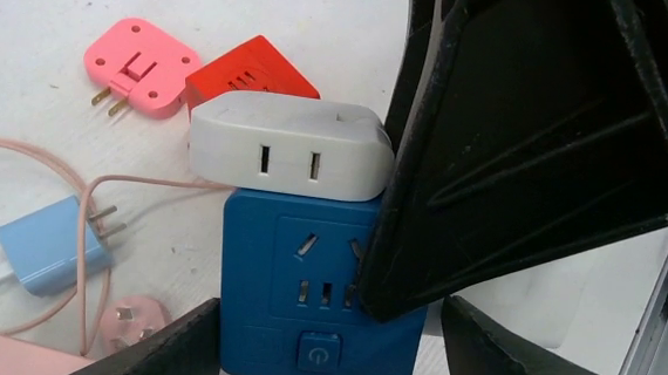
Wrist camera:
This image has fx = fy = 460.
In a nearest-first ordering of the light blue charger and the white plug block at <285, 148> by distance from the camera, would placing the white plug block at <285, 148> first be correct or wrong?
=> correct
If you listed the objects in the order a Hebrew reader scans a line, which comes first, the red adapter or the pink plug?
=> the red adapter
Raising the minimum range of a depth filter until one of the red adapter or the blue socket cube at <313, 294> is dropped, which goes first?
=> the blue socket cube
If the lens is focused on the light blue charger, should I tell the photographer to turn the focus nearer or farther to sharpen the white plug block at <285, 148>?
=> nearer
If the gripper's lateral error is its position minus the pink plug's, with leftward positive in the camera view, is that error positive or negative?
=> negative
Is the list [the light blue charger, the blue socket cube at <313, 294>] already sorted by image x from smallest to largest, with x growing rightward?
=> yes
